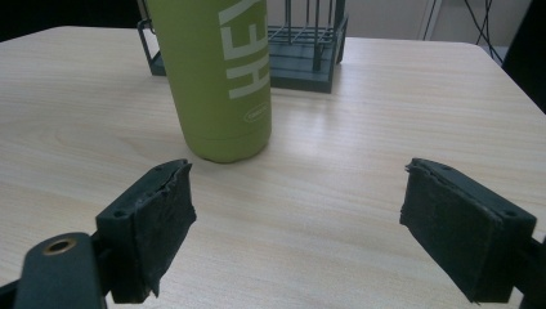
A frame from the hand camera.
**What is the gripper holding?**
Nothing

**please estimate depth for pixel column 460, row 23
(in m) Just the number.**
1.327

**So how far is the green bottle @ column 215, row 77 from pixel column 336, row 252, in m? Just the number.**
0.121

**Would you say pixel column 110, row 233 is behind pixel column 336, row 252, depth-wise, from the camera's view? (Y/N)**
N

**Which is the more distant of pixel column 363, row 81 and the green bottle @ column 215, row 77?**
pixel column 363, row 81

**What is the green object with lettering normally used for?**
Drinking

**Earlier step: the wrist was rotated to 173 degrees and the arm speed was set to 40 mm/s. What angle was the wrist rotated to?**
173 degrees

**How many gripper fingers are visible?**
Two

